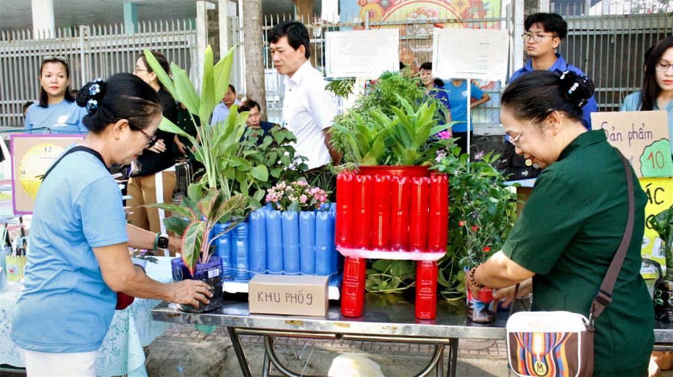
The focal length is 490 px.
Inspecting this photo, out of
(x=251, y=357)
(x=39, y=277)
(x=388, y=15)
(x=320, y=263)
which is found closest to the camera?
(x=39, y=277)

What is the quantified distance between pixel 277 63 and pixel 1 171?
1.94 metres

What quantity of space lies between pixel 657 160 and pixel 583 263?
1.37m

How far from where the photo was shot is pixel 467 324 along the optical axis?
175 cm

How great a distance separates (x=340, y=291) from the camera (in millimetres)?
2018

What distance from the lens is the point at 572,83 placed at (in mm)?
1422

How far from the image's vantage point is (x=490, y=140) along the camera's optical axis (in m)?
7.36

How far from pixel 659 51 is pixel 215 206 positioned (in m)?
2.40

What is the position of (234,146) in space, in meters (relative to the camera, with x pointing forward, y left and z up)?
(2.22, 0.46, 0.19)

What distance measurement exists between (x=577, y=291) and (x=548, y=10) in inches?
278

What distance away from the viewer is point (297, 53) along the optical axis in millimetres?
2973

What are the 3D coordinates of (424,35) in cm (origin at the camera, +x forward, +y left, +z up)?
(752, -135, 234)

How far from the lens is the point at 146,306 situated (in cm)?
230

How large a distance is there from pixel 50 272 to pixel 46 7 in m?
11.2

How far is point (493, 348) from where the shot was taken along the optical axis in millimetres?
3225

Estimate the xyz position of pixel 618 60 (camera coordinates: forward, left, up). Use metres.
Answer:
(7.44, -4.27, 1.94)

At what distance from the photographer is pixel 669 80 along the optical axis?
8.44 feet

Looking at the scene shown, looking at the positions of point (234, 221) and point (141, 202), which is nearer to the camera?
point (234, 221)

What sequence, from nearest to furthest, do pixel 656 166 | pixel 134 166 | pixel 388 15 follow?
pixel 656 166 → pixel 134 166 → pixel 388 15

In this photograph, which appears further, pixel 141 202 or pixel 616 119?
pixel 141 202

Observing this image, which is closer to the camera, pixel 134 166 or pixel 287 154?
pixel 287 154

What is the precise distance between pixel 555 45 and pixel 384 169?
2.08 meters

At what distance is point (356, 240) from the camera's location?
6.02 feet
